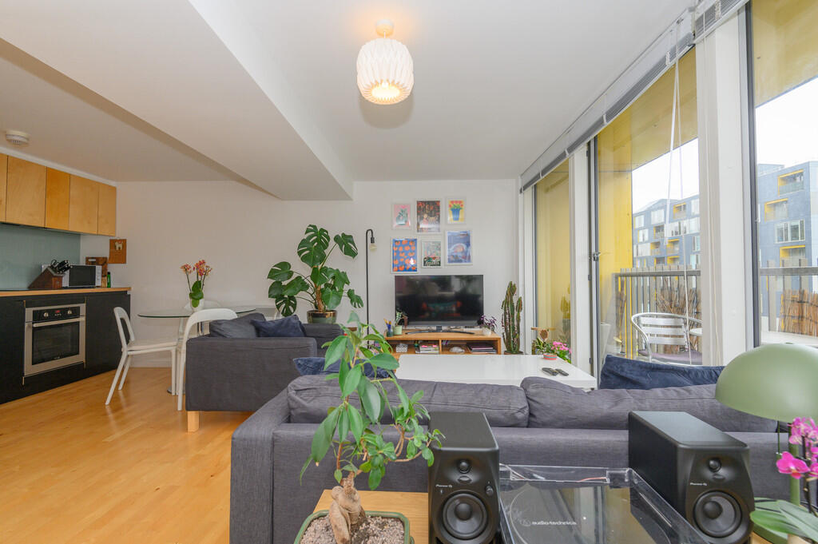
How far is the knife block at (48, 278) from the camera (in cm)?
360.6
